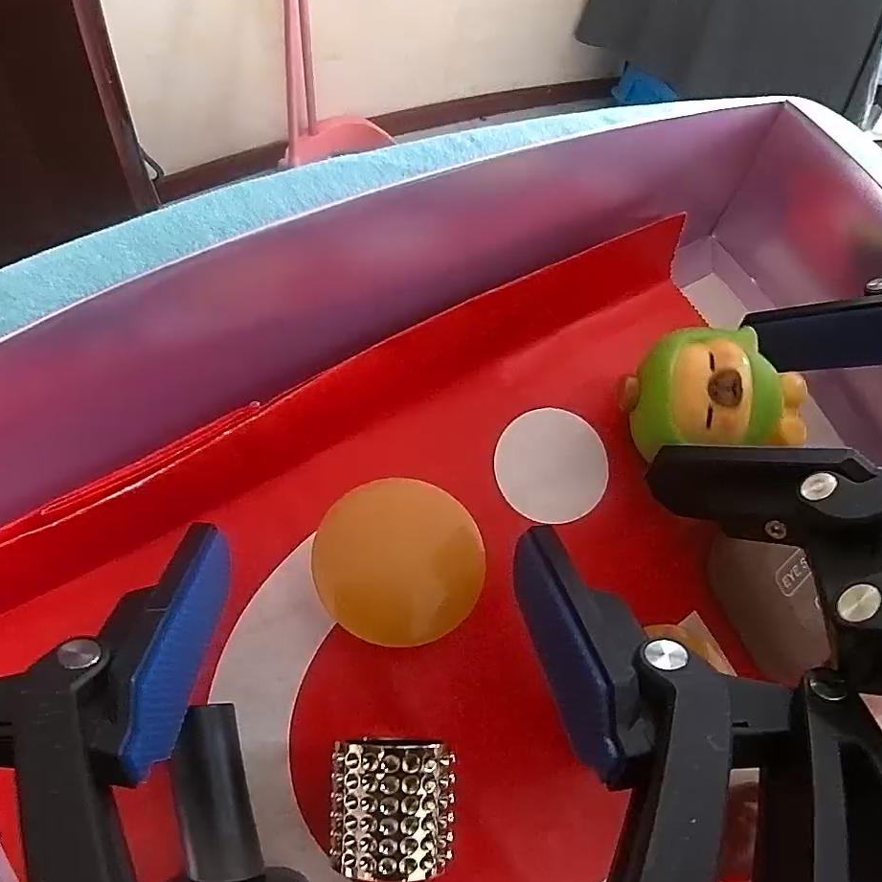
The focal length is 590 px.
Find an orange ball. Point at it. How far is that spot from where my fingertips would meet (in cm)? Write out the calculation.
Where the fingertips would meet: pixel (366, 540), depth ≈ 13.1 cm
Orange ball: pixel (397, 554), depth ≈ 12.3 cm
Ahead = object depth − fingertip depth = 12.3 − 13.1 = -0.8 cm
Right of the fingertips ≈ 0.7 cm
Down from the fingertips ≈ 0.1 cm
Total distance = √(ahead² + right² + down²) = √((-0.8)² + 0.7² + 0.1²) = 1.1 cm
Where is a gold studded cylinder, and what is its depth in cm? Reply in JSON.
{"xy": [392, 788], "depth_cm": 9.4}
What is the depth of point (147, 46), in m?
0.883
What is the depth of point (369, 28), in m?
1.033
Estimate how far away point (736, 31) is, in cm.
82.9
